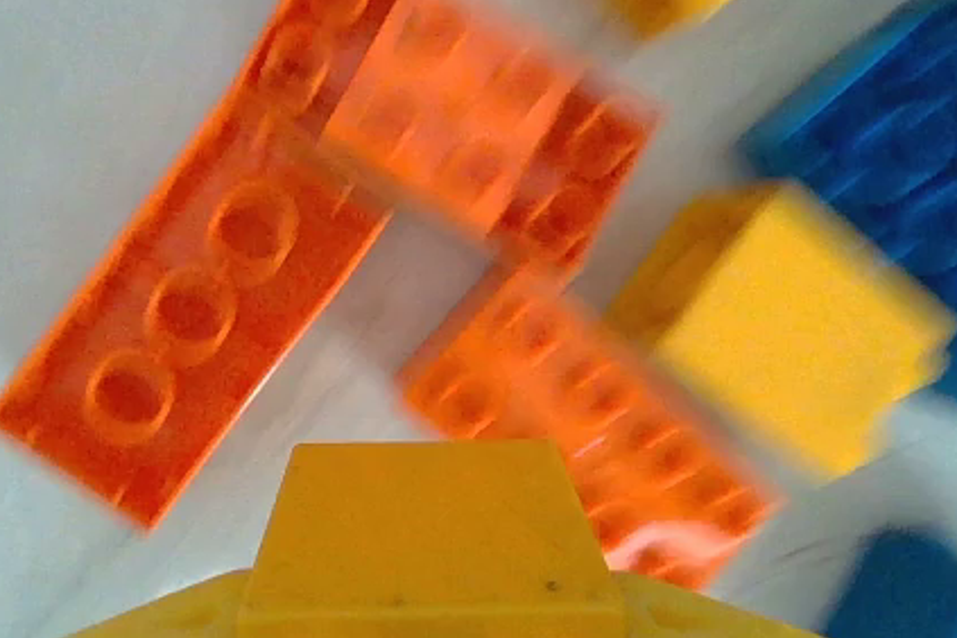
<question>What's your best estimate of how long the orange brick at (236,252) is? In millimetres, please.</question>
<answer>It's 62 millimetres long.</answer>
<question>how wide would u say the larger yellow brick at (763,297) is
In millimetres, please.</question>
<answer>Close to 48 millimetres.</answer>
<question>Please work out how wide the orange brick at (236,252) is. In millimetres, please.</question>
<answer>Close to 31 millimetres.</answer>
<question>What's the as-the-crow-flies distance from the orange brick at (236,252) to the larger yellow brick at (763,297)? In millimetres, please.</question>
<answer>Just about 83 millimetres.</answer>
